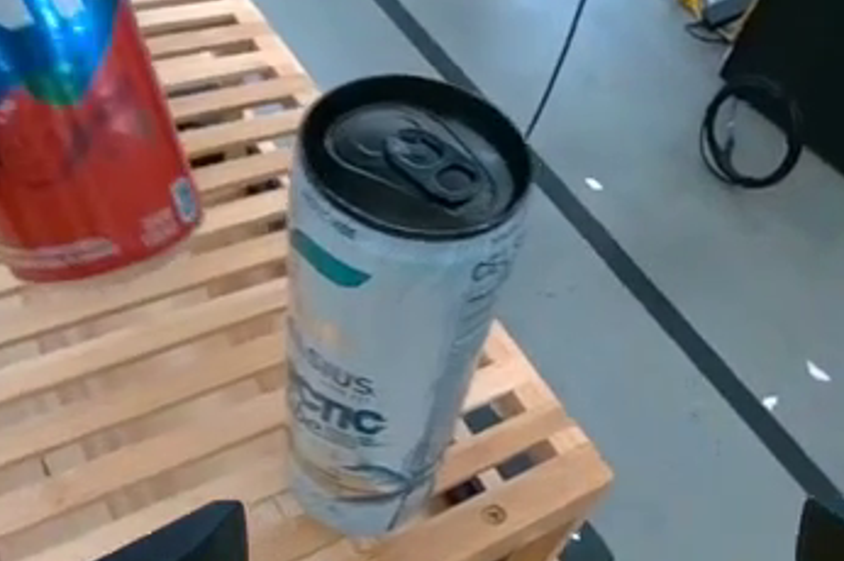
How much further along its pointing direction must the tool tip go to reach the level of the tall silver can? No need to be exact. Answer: 3 in.
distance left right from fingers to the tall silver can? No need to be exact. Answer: 1 in left.
